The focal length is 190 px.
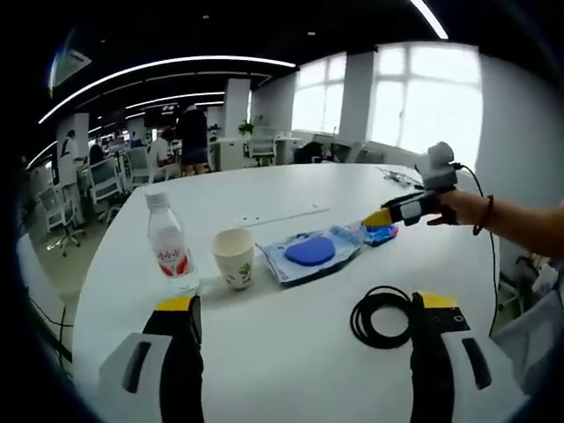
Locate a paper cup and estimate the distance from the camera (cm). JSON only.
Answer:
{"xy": [234, 259], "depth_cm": 24.4}

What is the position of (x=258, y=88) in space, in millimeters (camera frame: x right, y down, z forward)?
(-1489, -4589, 5358)

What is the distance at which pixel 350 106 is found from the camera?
273.3 centimetres

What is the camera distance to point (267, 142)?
3113mm

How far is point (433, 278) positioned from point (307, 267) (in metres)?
0.28

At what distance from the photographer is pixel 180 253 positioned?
7.98 inches

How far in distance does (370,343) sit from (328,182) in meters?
0.72

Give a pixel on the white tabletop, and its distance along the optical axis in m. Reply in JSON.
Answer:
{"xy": [291, 317], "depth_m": 0.244}

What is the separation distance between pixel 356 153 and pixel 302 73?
3301 millimetres

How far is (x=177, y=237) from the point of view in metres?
0.20

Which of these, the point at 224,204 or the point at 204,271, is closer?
the point at 204,271

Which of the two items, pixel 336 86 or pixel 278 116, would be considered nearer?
pixel 336 86

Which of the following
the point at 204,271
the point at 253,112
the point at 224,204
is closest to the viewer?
the point at 204,271

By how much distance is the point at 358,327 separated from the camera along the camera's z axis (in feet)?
0.74

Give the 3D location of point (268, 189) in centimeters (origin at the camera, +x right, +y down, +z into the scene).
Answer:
(-12.3, -10.7, 70.2)

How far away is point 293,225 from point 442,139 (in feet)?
7.68

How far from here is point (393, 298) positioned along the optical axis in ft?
0.88

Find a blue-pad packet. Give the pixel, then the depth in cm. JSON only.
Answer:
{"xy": [308, 254], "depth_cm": 36.0}

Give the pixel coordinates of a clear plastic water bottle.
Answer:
(168,247)

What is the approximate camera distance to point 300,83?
3.73 m

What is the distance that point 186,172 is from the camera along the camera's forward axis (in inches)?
80.84

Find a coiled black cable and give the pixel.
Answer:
(382, 315)
